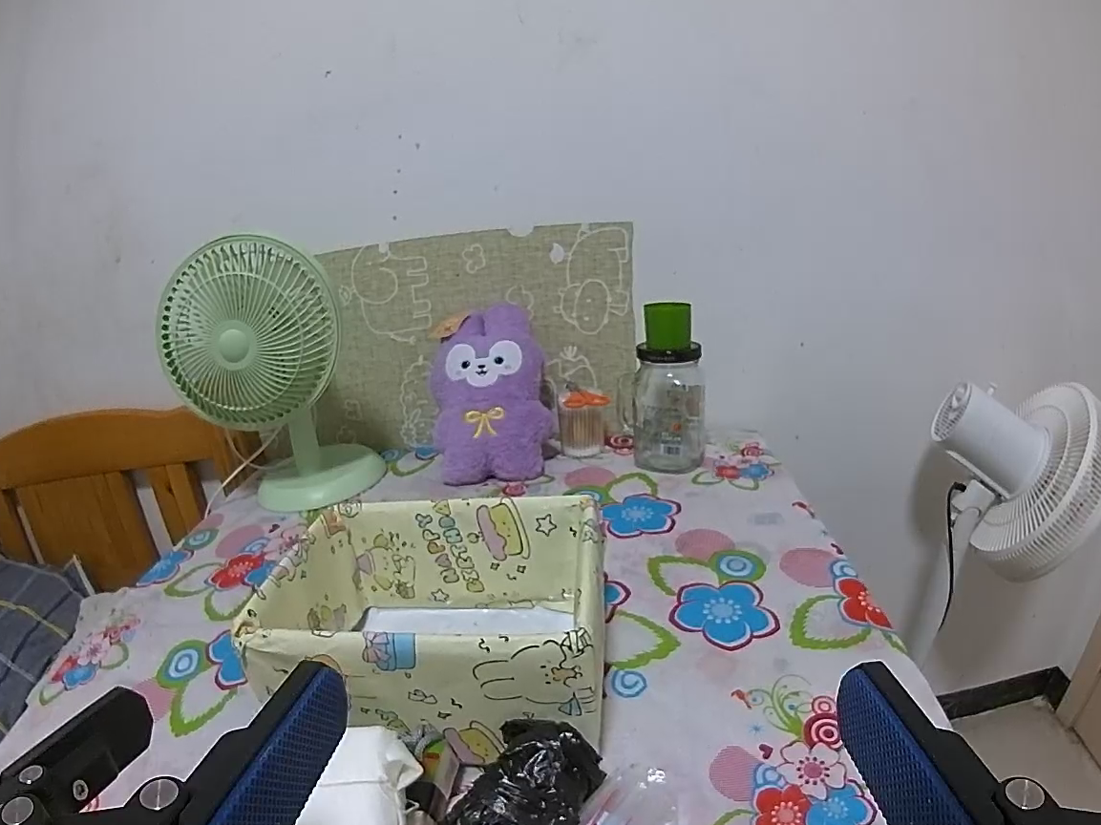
Could you work out the distance between the purple plush at (493, 424) and the white fan at (1045, 467)?
A) 70.3 cm B) 41.4 cm C) 119.3 cm D) 202.5 cm
A
What's the purple plush's width?
A) 12.4 cm B) 26.7 cm C) 39.2 cm D) 18.2 cm
A
From the camera's point of view, is the white fan at (1045, 467) or the green desk fan at (249, 325) farther away?
A) the white fan B) the green desk fan
A
